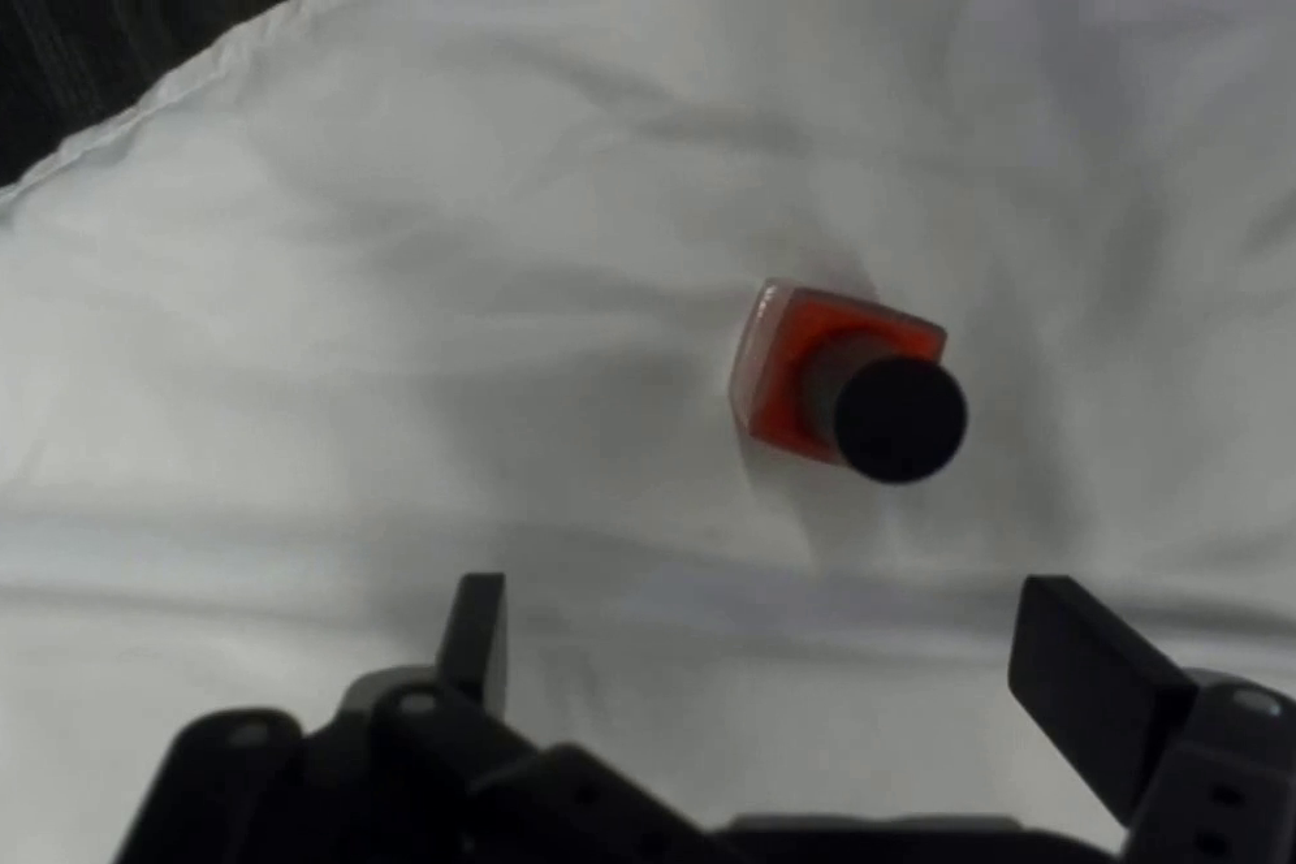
Prompt: With 12 o'clock as straight ahead, which is closer to the direction of the black cap located at (899, 405) for a viewer at the camera looking where it looks: 9 o'clock or 3 o'clock?
(a) 9 o'clock
(b) 3 o'clock
Response: (b) 3 o'clock

Prompt: Rotating the image by a full turn, which half holds the red nail polish bottle located at (847, 394), right or left?
(a) left
(b) right
Response: (b) right

